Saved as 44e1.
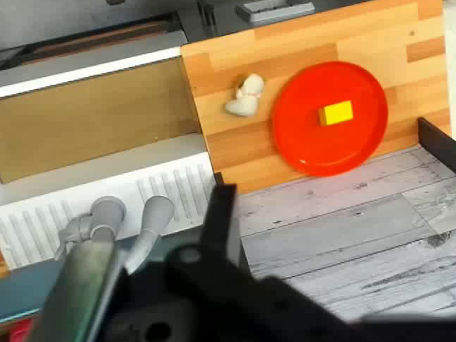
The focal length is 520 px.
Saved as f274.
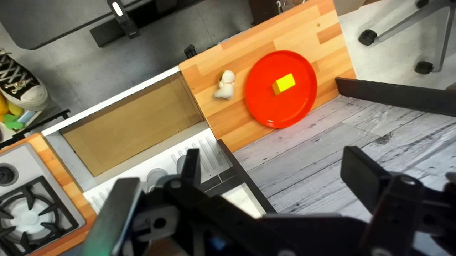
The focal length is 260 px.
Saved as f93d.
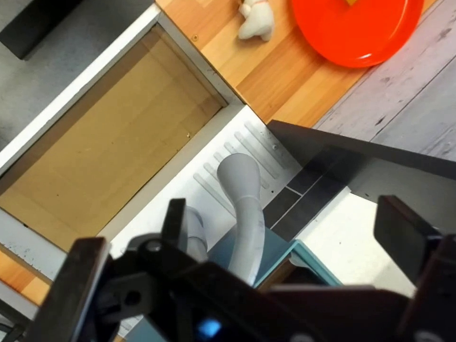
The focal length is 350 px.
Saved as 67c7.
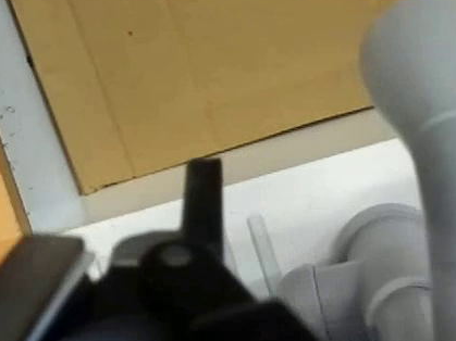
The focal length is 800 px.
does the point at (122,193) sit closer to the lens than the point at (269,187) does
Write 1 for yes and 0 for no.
0
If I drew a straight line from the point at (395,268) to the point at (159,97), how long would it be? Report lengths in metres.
approximately 0.203 m
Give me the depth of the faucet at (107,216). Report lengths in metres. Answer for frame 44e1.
approximately 0.758 m
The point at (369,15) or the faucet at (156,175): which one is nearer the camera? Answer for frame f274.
the faucet at (156,175)
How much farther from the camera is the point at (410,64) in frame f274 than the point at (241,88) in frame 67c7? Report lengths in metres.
0.848 m
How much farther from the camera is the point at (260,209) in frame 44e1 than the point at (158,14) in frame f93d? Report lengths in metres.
0.345 m
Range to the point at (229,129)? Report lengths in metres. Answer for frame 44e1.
approximately 0.767 m
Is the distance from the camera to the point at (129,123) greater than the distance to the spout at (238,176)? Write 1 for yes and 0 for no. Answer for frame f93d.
1
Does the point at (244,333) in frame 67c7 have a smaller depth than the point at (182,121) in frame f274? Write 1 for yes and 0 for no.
1
